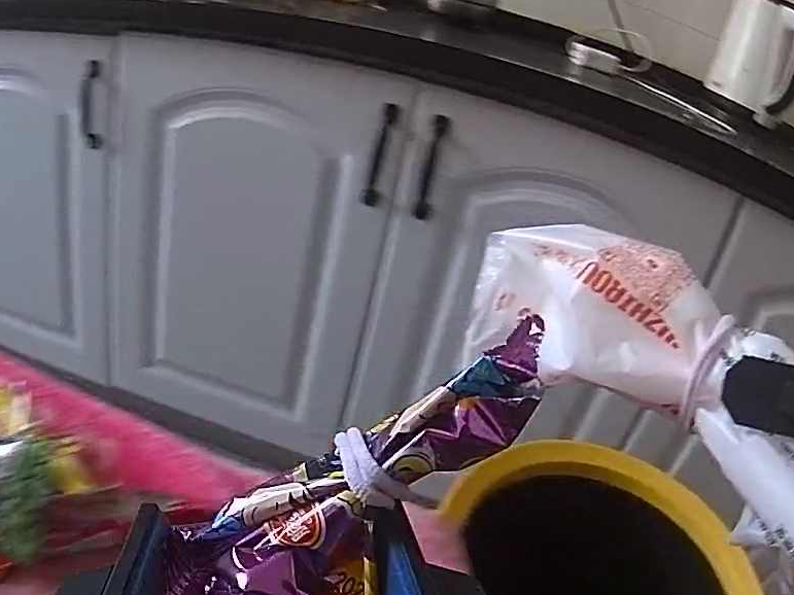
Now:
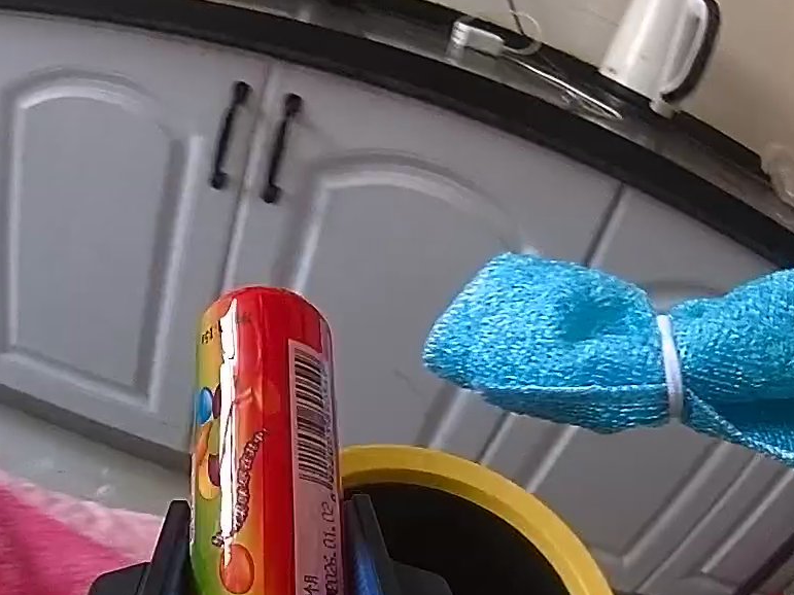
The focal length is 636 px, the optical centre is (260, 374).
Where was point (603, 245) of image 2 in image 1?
[726, 255]
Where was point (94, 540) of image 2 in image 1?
hidden
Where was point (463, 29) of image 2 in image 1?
[580, 49]
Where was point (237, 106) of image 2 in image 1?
[388, 127]
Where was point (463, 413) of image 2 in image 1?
[603, 408]
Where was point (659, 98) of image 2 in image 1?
[763, 110]
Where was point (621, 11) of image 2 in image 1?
[720, 26]
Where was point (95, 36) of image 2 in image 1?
[245, 59]
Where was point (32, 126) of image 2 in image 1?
[182, 145]
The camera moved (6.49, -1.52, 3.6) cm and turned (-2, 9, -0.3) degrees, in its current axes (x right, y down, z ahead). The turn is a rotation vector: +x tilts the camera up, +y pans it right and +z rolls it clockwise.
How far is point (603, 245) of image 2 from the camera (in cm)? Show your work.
In image 1: (726, 255)
Lens distortion: too large to triangulate
Depth by eye ~ 62.0 cm
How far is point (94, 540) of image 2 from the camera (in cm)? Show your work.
In image 1: hidden, so can't triangulate
Depth by eye ~ 28.4 cm
